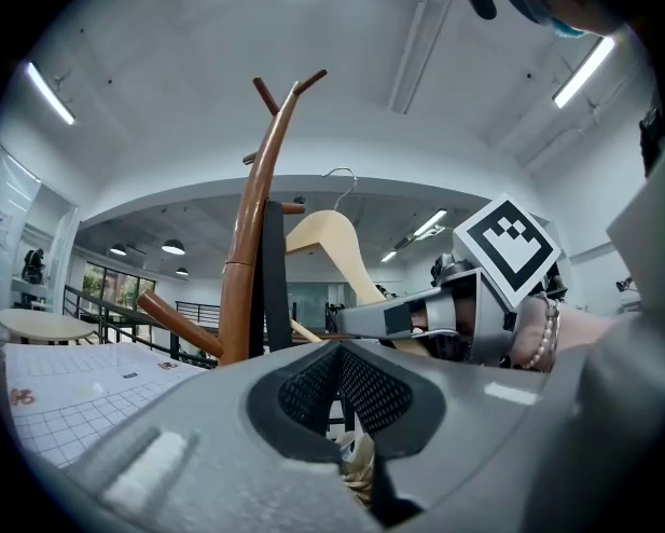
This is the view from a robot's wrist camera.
The depth of the surface at column 203, row 284 is 503 cm.
Measured from the camera, the surface at column 429, row 150 is 129 cm away.
Of the surface at column 458, row 182 and the surface at column 354, row 210, nearest the camera position is the surface at column 458, row 182.
Between the surface at column 294, row 260 and the surface at column 403, row 356, the more distant from the lens is the surface at column 294, row 260.
As far as I can tell, the surface at column 321, row 130 is 127 cm from the camera.
Measured point to point, the surface at column 354, row 210 and the surface at column 203, row 284 are 574 cm apart.
